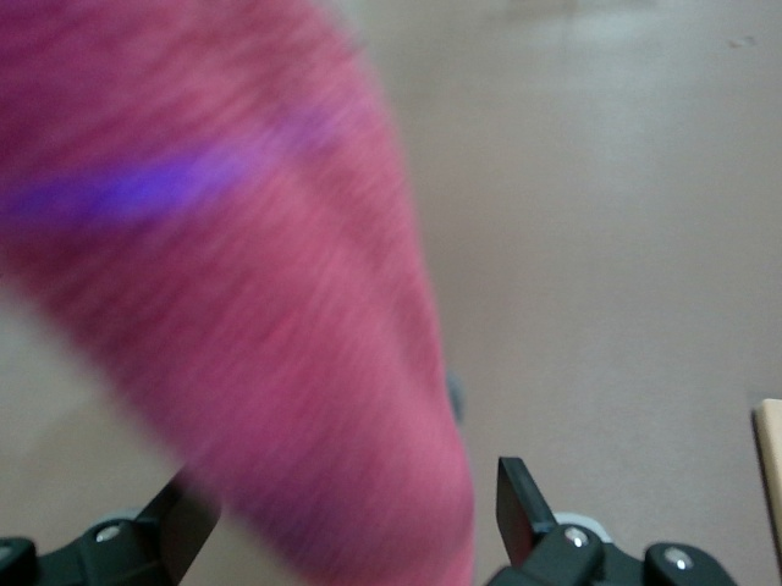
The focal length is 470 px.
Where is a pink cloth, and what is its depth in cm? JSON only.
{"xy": [208, 222], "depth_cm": 9.8}
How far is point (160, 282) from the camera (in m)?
0.09
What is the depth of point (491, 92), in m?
0.65
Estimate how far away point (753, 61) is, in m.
0.58
